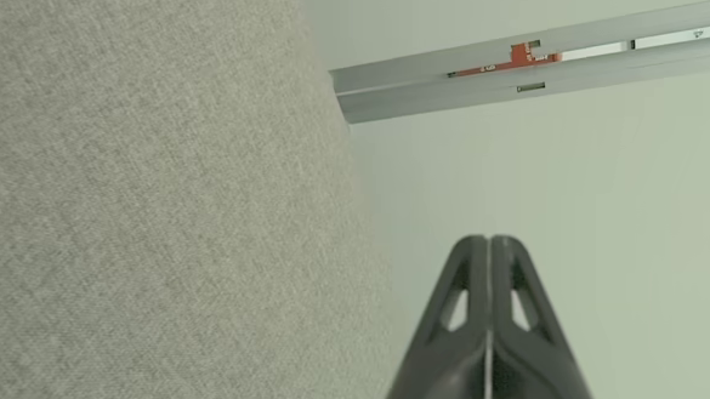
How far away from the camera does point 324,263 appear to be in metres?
0.353

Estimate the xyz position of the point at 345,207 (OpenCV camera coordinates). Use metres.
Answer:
(-0.004, 0.005, 0.399)

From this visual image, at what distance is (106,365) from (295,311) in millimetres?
122

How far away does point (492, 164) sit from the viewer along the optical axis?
2.578ft

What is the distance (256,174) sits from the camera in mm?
299

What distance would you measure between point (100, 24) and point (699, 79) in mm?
664

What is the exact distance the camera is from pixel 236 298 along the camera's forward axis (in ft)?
0.881

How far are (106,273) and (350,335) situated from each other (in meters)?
0.188

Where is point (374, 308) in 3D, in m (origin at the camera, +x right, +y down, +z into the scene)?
(0.015, 0.076, 0.420)

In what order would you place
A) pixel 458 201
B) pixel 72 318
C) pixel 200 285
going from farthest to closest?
1. pixel 458 201
2. pixel 200 285
3. pixel 72 318

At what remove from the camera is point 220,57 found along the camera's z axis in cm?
28.7

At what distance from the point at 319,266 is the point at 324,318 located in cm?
3.0

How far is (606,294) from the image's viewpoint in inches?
33.62

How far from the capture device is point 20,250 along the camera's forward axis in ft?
0.597

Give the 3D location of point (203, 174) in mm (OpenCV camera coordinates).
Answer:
(-61, -11, 262)

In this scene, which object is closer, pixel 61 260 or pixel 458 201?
pixel 61 260

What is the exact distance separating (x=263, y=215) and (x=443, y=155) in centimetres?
53.0

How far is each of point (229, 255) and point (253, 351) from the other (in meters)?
0.044

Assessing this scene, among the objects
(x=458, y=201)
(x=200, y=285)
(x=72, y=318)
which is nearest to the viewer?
(x=72, y=318)

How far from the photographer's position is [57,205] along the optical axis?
196mm

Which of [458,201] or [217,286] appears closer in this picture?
[217,286]

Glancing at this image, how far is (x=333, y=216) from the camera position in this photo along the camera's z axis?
0.379 m
